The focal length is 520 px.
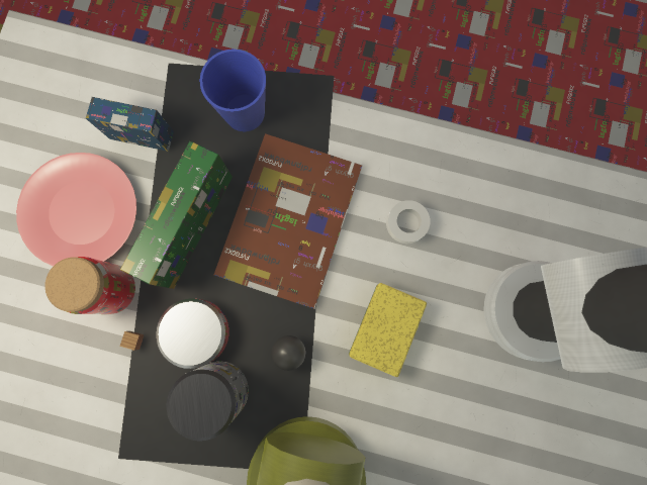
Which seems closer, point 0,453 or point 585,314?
point 585,314

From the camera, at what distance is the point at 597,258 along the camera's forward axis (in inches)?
18.29

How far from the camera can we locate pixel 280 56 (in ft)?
5.574

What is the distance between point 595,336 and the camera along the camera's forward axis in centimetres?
46.3

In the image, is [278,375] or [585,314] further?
[278,375]

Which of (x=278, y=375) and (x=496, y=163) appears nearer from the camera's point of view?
(x=278, y=375)

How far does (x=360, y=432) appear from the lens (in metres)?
0.651

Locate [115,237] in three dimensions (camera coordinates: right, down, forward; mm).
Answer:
(-269, -6, 670)

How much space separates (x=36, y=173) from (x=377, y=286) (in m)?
0.467

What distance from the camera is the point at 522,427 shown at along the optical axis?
0.654 metres

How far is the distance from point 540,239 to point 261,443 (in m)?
0.443

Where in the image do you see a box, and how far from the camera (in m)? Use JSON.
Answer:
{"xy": [178, 217], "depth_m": 0.587}

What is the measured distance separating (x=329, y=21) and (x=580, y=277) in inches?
58.22

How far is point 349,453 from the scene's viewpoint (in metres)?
0.554

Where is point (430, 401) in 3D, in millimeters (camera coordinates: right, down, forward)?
(136, 203, 658)

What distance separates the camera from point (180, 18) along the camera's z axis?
67.49 inches

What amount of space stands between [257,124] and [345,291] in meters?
0.253

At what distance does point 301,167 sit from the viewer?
0.689 metres

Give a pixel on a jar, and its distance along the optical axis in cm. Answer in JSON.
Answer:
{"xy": [89, 286], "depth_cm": 56.4}
